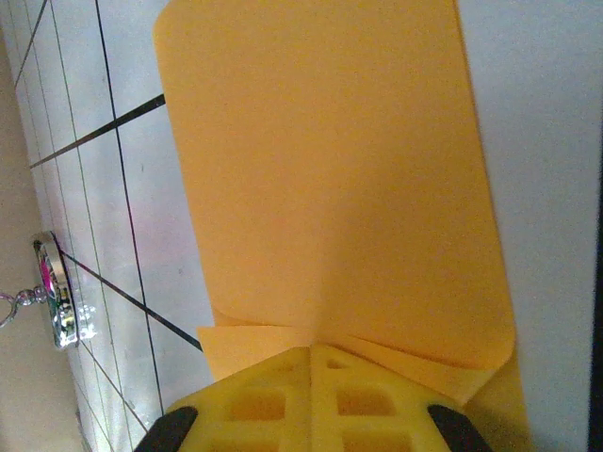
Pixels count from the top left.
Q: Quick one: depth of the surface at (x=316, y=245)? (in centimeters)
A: 8.9
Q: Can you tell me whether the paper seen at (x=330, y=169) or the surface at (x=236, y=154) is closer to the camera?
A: paper seen at (x=330, y=169)
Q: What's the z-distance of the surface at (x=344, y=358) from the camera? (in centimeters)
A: 8.1
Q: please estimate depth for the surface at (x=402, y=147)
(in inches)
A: 2.7
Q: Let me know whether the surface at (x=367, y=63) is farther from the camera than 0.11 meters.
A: no
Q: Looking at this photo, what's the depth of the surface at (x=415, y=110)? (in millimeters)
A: 64
